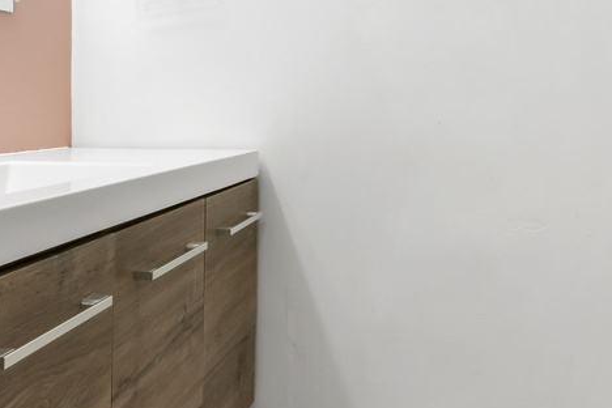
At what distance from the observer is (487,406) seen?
4.80 feet

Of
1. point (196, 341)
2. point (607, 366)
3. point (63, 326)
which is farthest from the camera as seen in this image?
point (607, 366)

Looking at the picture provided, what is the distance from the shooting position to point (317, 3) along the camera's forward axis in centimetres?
141

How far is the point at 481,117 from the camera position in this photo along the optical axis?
137 centimetres

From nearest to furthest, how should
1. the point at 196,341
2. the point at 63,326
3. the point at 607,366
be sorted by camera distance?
the point at 63,326, the point at 196,341, the point at 607,366

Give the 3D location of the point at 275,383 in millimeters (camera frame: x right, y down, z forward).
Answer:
(-70, 404, 1558)

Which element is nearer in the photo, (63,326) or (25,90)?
(63,326)

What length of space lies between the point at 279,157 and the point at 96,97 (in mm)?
499

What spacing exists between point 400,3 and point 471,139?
34 cm

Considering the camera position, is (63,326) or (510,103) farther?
(510,103)

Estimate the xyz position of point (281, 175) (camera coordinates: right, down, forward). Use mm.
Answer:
(-56, -71, 1492)

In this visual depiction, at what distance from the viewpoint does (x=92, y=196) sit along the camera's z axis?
791 millimetres

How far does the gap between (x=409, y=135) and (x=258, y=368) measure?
0.65 meters

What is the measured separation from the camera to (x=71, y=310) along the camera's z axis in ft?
2.56

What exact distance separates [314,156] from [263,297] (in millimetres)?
350

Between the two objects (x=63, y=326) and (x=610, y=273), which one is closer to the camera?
(x=63, y=326)

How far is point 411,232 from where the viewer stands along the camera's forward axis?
1.45 m

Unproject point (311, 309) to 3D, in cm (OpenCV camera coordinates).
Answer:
(1, 23, 151)

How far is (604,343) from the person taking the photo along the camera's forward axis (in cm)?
140

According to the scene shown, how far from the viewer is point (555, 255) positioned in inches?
54.6

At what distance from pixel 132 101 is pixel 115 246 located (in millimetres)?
775

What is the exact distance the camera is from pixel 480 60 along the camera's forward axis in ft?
4.44

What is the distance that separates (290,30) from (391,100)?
28cm
